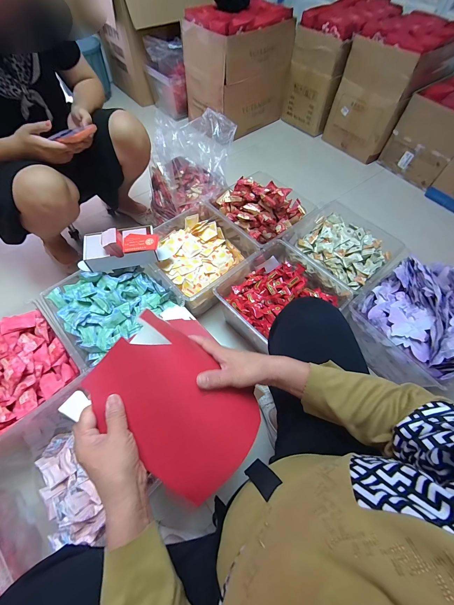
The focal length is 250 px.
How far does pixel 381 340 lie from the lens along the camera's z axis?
0.69 m

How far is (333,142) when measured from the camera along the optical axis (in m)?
1.52

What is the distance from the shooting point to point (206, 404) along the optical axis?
13.32 inches

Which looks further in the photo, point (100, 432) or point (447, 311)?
point (447, 311)

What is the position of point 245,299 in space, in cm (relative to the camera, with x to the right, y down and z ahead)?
(5.8, -0.8, 78.1)

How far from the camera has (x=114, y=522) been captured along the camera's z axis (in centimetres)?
25.4

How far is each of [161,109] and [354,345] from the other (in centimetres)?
182.7

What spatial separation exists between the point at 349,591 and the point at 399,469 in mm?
100

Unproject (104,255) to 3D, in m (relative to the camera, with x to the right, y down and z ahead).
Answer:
(-0.347, -0.132, 0.713)

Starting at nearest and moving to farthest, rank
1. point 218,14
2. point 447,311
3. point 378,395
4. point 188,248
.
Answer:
point 378,395 → point 447,311 → point 188,248 → point 218,14

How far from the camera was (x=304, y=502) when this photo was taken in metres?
0.24

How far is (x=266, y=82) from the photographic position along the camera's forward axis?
4.503 feet

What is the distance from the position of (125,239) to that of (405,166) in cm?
148.0

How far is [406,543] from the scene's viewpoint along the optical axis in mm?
173

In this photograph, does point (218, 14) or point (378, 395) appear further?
point (218, 14)

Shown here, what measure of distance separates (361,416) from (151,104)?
2.02 metres

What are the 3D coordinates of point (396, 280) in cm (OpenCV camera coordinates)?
(51.4, -6.7, 76.6)

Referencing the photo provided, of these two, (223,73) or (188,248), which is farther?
(223,73)

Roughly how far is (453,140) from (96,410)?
1.65m

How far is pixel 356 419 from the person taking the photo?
0.34m

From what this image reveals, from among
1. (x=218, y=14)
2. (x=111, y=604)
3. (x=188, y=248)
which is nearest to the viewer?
(x=111, y=604)

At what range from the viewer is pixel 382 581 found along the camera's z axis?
0.540 ft

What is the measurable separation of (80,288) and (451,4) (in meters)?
2.16
